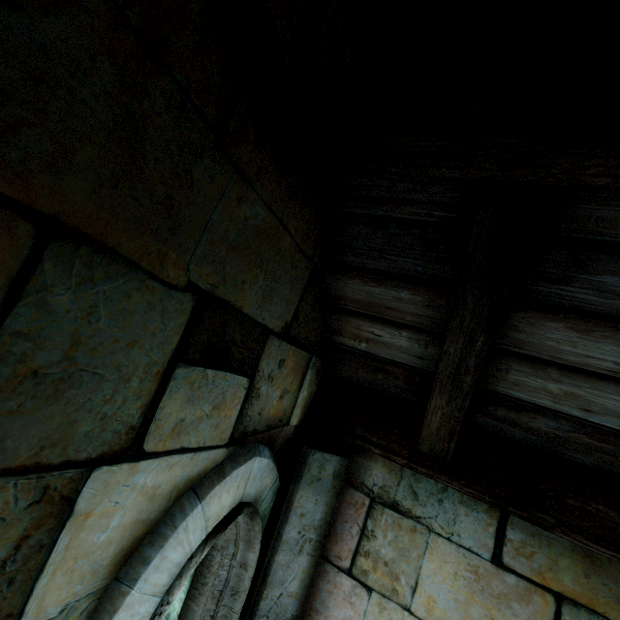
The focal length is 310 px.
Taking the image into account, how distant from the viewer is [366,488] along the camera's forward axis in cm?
196

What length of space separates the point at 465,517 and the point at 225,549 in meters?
1.37

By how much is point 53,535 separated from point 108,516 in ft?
0.49

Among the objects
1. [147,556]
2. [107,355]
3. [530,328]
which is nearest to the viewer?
[107,355]

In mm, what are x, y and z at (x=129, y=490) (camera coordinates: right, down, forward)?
(-552, 552, 948)

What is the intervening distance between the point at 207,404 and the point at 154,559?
0.52 meters

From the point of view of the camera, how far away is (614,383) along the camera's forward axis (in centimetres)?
132

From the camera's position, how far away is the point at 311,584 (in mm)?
1819

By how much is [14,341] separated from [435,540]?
213 cm

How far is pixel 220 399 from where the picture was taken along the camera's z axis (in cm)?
124

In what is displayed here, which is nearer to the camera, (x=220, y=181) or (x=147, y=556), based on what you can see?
(x=220, y=181)

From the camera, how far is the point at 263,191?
1.17 meters

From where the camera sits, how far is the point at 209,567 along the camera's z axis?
5.73 ft

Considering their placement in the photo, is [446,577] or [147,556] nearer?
[147,556]

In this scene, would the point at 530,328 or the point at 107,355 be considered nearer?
the point at 107,355

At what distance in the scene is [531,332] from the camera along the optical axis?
1387 mm

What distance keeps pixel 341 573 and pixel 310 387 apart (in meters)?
1.10

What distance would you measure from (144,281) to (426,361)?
146cm

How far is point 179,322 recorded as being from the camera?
37.9 inches

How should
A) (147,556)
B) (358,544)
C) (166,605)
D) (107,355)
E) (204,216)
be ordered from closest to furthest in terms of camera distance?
1. (107,355)
2. (204,216)
3. (147,556)
4. (166,605)
5. (358,544)

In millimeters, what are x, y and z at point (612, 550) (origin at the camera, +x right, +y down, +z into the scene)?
(1423, 1131, 1457)

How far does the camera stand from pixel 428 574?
5.65 feet

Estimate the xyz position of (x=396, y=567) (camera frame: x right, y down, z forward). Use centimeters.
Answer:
(50, 148, 178)
